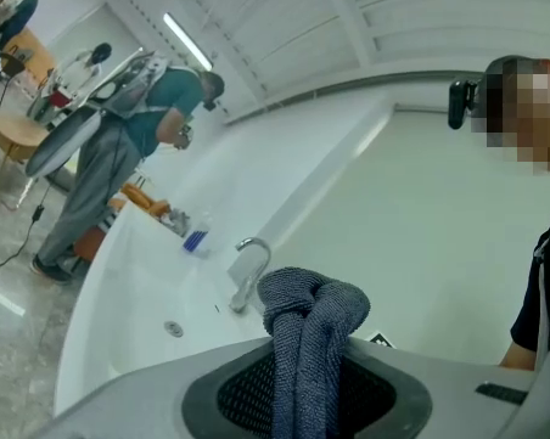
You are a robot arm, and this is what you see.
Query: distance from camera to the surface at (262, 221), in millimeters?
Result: 976 mm
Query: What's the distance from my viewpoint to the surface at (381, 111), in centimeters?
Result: 125.8 cm
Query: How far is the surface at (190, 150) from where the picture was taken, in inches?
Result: 163.6 in
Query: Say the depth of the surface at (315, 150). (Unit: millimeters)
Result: 1172 mm
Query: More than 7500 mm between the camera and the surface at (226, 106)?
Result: no
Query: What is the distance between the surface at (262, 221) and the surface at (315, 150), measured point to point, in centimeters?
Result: 61.0 cm
